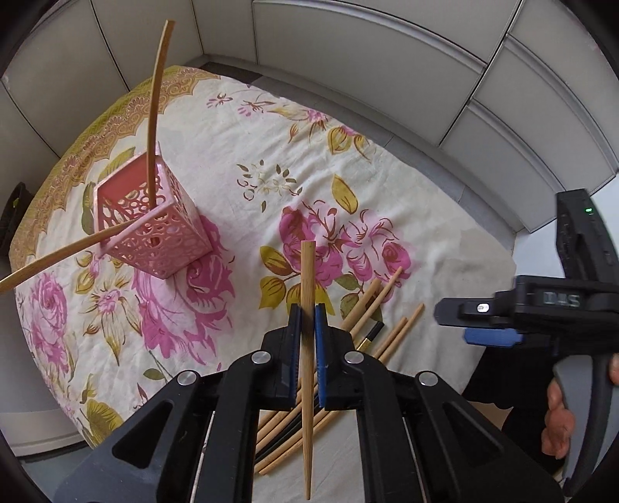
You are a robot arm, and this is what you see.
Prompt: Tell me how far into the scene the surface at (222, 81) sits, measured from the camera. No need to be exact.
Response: 326 millimetres

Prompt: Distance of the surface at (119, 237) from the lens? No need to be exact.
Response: 129 millimetres

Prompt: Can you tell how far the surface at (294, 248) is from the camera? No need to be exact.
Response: 235 millimetres

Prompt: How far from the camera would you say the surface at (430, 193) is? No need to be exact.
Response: 261 millimetres

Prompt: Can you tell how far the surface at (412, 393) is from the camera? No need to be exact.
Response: 65 millimetres

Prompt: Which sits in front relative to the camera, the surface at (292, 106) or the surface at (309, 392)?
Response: the surface at (309, 392)

